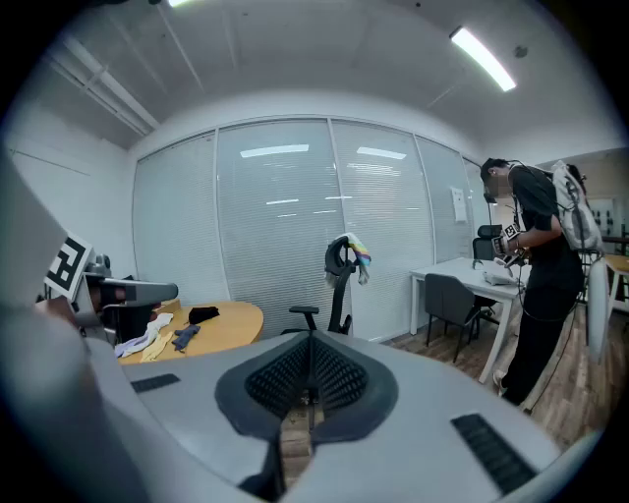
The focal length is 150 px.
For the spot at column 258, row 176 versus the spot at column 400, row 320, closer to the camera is the spot at column 258, row 176.
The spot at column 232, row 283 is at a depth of 1096 millimetres.
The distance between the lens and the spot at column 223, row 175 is 1019 millimetres.
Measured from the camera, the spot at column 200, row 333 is 596 millimetres away.
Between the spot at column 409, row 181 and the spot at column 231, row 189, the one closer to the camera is the spot at column 231, row 189.
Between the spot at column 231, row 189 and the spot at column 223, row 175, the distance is 149 millimetres.
